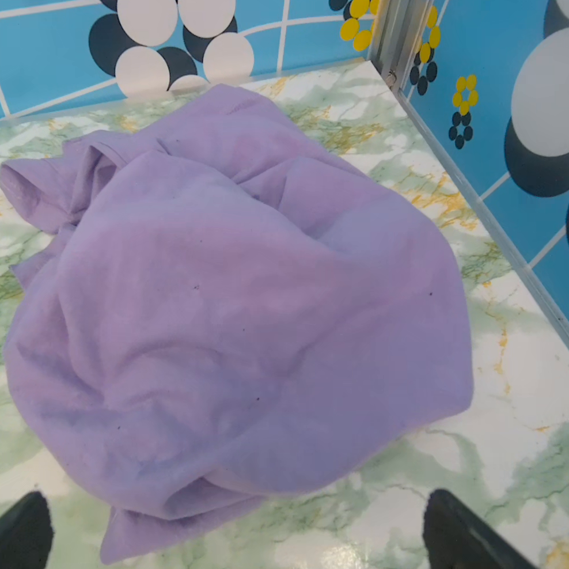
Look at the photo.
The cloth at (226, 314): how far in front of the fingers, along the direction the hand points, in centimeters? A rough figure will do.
Approximately 10 centimeters.
